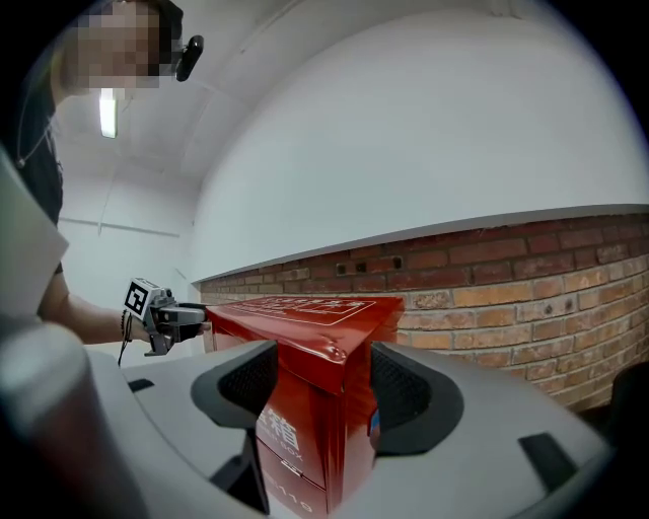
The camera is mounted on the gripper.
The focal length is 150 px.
depth of the spot at (216, 200)
Answer in cm. No need to be exact. Answer: 129 centimetres
Can you tell how far the spot at (447, 317) is from the camera in cm? No need to be exact. Answer: 35 centimetres
How far are the spot at (216, 200) and the spot at (196, 284) from each other in cm? No need to be exact. Answer: 145 centimetres
Need depth of the spot at (408, 246) from the camera. Answer in cm. No need to be exact. Answer: 43 centimetres
How far apart, point to point, are the spot at (447, 317) and the spot at (408, 246) in cm? No need to be exact. Answer: 24 centimetres
